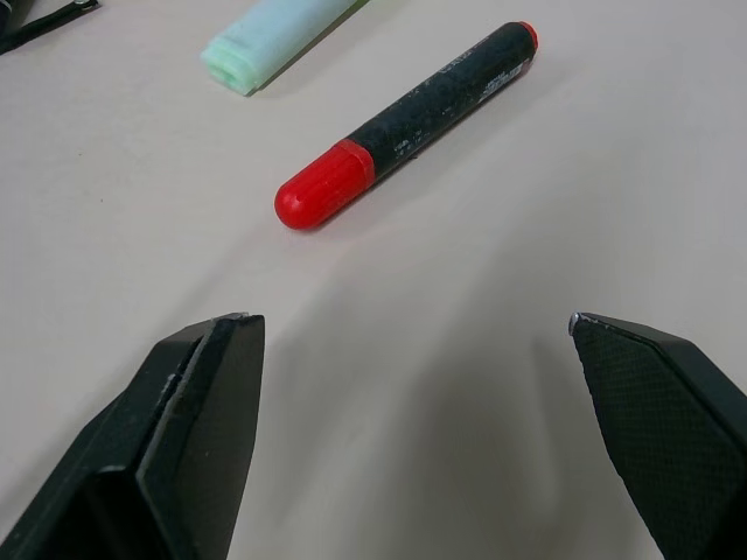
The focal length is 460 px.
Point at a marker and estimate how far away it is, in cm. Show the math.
Pixel: (405, 127)
Edge pixels: (392, 105), (423, 146)
Apparent size = √((423 - 392)² + (146 - 105)²) = 51 px
Actual size ≈ 1.7 cm
Depth = focal length × actual size / apparent size = 460 × 1.7 / 51 = 15.3 cm
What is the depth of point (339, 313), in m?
0.135
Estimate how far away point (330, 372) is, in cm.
12.7
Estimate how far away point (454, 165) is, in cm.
16.0
